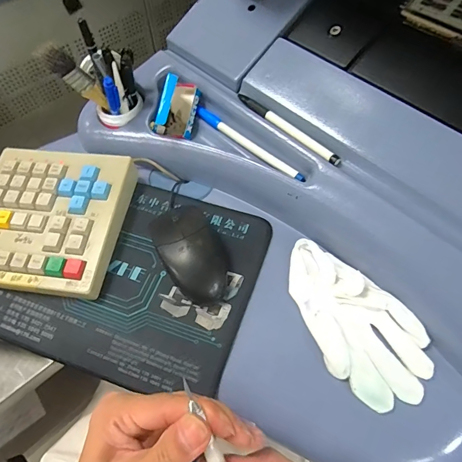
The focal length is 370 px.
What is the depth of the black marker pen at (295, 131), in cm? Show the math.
Edge pixels: (239, 95), (341, 163)
Real size parallel to the image plane ≈ 12.4 cm
Size in pixels = √((341 - 239)² + (163 - 95)²) = 123 px
Depth = focal length · real size / size in pixels = 370 · 12.4 / 123 = 37.3 cm
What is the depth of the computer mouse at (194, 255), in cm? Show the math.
Edge pixels: (168, 210), (220, 301)
Real size parallel to the image plane ≈ 10.5 cm
Size in pixels = √((220 - 168)² + (301 - 210)²) = 105 px
Depth = focal length · real size / size in pixels = 370 · 10.5 / 105 = 37.0 cm
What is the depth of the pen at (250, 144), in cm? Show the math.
Edge pixels: (196, 109), (304, 182)
Real size parallel to the image plane ≈ 13.7 cm
Size in pixels = √((304 - 196)² + (182 - 109)²) = 130 px
Depth = focal length · real size / size in pixels = 370 · 13.7 / 130 = 39.0 cm
